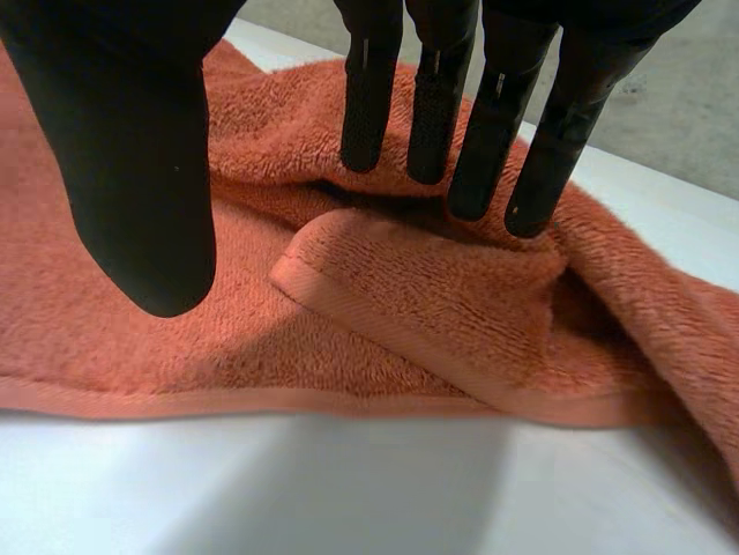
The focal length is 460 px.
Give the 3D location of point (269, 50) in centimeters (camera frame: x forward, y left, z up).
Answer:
(65.8, 13.9, 32.5)

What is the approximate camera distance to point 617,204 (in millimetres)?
475

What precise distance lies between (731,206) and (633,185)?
11.8cm

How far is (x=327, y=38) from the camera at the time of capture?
0.75m

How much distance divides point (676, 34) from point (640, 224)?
255 mm

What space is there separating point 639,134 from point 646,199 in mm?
129

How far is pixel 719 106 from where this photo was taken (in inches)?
20.61

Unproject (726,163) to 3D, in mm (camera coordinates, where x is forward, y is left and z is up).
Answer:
(540, -434, 132)

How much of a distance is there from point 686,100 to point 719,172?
0.320 ft

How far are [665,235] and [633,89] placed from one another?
0.23 metres

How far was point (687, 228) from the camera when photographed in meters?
0.46

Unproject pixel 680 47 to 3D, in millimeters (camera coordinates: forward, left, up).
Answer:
(522, -365, 262)

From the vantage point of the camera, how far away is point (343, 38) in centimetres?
73.5

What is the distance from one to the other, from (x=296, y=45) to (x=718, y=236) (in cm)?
63.6

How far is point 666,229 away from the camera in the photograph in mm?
449

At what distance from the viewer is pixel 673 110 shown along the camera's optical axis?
0.55 m

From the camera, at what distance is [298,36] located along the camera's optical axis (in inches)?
30.54

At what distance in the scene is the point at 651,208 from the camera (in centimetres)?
48.1
